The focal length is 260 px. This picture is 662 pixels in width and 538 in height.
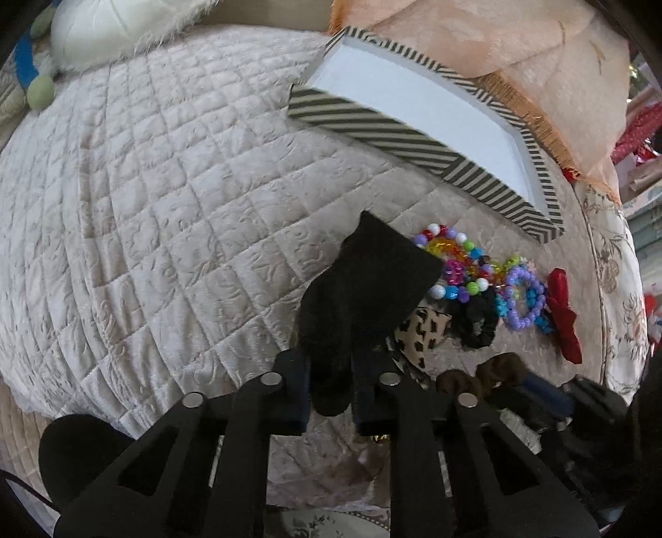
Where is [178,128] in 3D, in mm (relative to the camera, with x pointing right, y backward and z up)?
(-124, -163, 119)

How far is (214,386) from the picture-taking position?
0.115m

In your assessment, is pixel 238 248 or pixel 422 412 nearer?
pixel 422 412

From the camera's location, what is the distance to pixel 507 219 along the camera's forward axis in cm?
22.1

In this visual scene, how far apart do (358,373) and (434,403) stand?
0.027m

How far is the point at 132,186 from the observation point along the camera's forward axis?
13.7 centimetres

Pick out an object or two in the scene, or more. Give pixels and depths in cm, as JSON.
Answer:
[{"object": "quilted bedspread", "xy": [166, 207], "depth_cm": 13.9}, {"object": "black fabric bow", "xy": [364, 286], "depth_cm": 10.9}]

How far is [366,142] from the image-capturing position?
19.5cm

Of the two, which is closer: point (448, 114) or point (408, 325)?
point (408, 325)

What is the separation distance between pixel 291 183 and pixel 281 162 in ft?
0.068

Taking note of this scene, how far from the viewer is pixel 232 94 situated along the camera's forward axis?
188 millimetres

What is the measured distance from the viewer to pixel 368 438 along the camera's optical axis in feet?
0.417

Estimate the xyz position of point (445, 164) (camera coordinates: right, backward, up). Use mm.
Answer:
(101, -188, 92)

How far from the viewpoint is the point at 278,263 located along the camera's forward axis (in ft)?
0.477

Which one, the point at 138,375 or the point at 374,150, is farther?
the point at 374,150

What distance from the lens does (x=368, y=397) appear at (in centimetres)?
6.8

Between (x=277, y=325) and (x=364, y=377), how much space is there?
69 millimetres

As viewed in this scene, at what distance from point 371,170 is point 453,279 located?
0.104m
